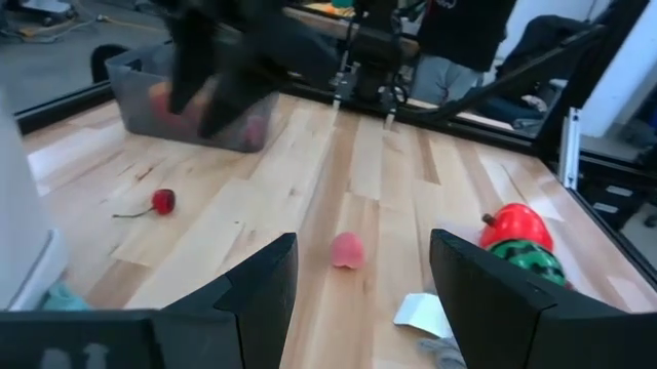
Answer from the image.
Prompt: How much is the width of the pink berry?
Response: 2.9 cm

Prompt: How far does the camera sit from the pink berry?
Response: 29.2 cm

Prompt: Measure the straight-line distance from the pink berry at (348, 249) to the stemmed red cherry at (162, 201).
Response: 17.4 cm

